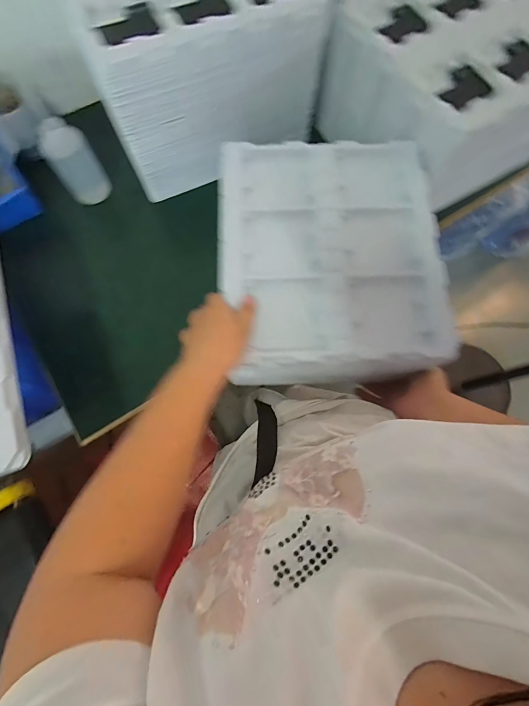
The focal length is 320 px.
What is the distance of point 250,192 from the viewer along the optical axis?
434mm

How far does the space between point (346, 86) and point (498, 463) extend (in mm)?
596

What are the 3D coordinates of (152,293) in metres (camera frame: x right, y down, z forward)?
(-0.211, -0.112, 0.605)

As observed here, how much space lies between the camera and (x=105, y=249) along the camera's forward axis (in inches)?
21.97

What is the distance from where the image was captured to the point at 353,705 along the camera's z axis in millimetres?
120

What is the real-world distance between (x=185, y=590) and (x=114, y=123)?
565mm

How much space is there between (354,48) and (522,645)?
0.652 metres

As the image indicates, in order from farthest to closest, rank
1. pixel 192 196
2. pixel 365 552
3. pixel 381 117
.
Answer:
pixel 192 196 > pixel 381 117 > pixel 365 552

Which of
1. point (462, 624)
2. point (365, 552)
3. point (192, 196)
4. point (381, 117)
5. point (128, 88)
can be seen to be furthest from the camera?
point (192, 196)

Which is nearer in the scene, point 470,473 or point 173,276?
point 470,473

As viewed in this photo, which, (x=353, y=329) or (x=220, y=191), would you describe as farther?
(x=220, y=191)

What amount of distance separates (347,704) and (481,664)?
5.4 cm

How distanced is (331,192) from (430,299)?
0.190 m

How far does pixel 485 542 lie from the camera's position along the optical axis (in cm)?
15.3

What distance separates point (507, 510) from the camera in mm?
158

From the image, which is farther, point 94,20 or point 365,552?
point 94,20

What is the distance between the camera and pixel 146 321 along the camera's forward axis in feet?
1.948

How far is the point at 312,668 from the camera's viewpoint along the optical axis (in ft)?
0.427

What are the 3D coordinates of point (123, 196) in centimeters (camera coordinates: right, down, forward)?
(-25.8, -28.5, 58.5)

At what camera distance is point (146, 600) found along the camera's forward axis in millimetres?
214

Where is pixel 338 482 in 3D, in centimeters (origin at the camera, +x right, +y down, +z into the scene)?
(5.0, 8.7, 21.6)

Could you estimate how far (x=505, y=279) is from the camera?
1.416m

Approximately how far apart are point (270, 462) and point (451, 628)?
0.232 metres
